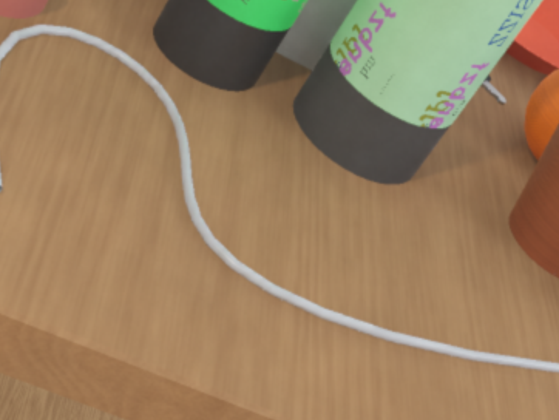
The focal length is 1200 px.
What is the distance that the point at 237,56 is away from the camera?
590mm

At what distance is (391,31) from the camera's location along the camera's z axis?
1.860 ft

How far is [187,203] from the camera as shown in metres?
0.52

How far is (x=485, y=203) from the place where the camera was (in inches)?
25.74

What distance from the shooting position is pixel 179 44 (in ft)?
1.94

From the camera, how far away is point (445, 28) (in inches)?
21.87
